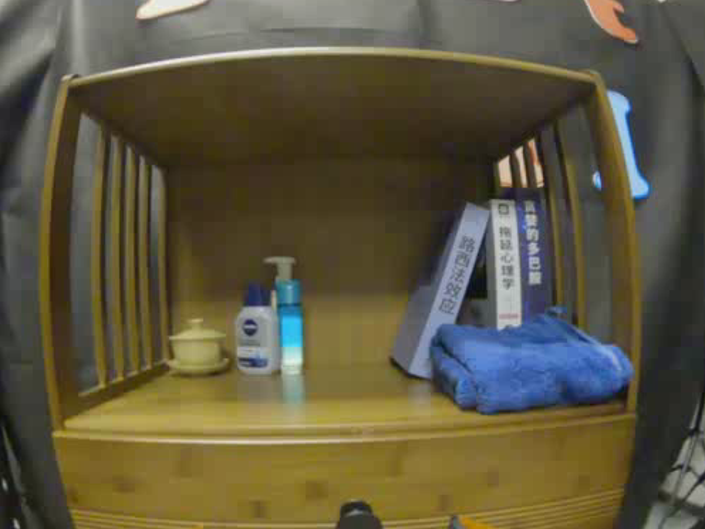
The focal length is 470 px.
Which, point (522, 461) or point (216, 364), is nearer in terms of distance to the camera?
point (522, 461)

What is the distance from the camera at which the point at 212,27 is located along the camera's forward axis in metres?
0.768

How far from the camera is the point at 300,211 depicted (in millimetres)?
733

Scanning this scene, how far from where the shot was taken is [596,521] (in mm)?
339

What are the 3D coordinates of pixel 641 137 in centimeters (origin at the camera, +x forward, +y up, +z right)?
(88.4, 37.2, 65.2)

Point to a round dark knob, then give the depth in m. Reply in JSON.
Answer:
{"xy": [360, 525], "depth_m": 0.294}

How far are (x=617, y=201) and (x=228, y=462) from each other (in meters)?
0.447

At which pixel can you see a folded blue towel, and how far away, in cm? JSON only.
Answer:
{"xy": [526, 364], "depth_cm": 37.2}

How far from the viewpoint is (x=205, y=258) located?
0.712 m

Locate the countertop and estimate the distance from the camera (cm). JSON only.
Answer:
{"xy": [331, 400], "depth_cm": 44.6}

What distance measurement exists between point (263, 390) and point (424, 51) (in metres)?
0.445

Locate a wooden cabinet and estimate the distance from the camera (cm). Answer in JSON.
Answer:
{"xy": [202, 469], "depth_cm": 32.2}

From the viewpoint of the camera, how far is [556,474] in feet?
1.123

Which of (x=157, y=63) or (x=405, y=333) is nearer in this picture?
(x=157, y=63)

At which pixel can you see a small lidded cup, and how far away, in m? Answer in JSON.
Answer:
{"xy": [199, 344], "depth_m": 0.595}

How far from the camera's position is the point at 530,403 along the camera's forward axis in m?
0.364

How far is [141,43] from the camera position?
29.66 inches

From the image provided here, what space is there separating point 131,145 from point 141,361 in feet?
1.106

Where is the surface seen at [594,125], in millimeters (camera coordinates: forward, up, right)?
(430, 182, 254)

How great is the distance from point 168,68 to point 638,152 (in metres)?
0.946

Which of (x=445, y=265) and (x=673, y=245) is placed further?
(x=673, y=245)

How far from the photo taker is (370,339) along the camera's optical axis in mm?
714
